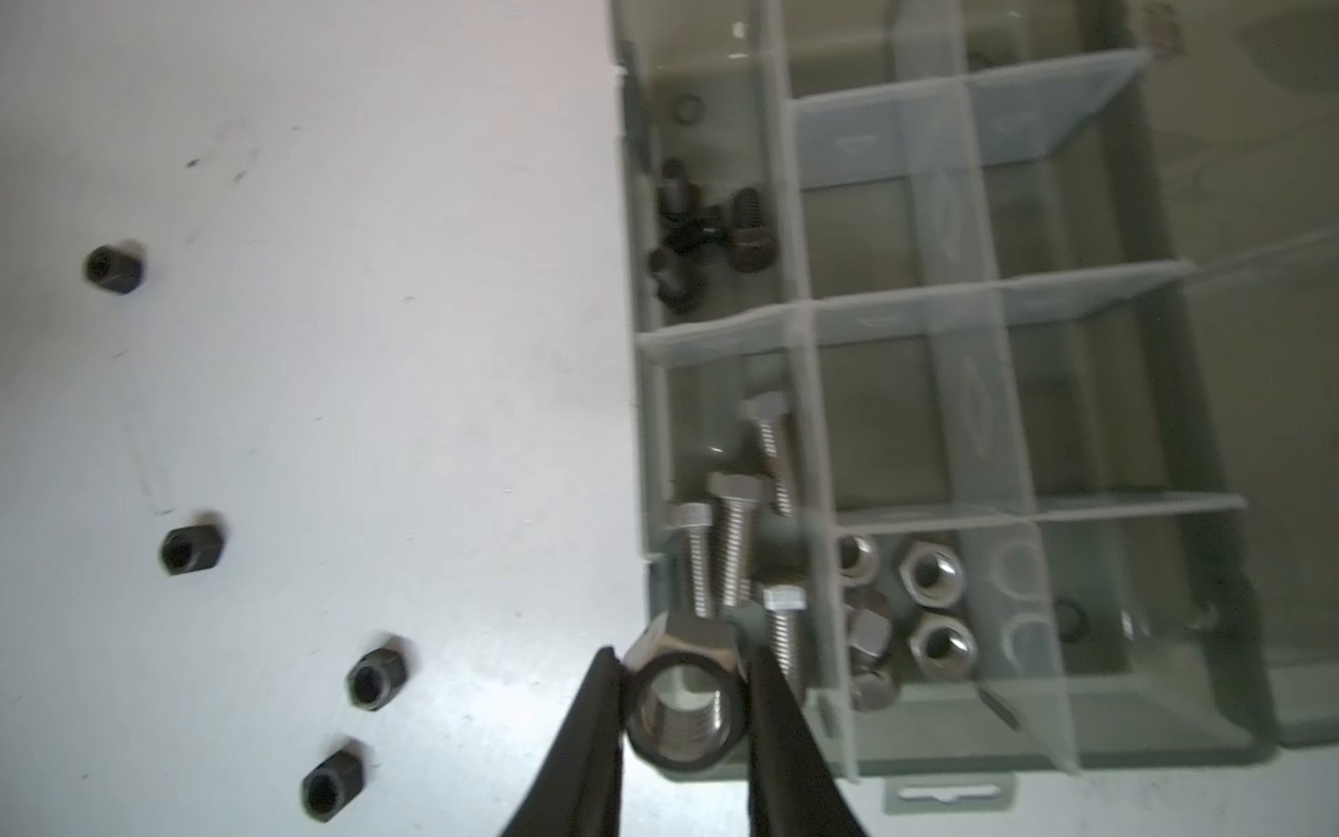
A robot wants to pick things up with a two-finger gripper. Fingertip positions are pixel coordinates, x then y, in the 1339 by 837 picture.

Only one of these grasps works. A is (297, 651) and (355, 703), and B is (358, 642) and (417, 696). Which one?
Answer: B

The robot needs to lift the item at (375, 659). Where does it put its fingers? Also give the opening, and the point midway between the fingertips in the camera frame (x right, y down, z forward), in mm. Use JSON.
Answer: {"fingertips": [[365, 628], [400, 726]], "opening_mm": 45, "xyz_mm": [-141, 117, 217]}

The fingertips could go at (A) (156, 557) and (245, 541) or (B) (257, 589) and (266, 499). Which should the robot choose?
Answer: A

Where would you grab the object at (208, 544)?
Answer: [[199, 594], [201, 502]]

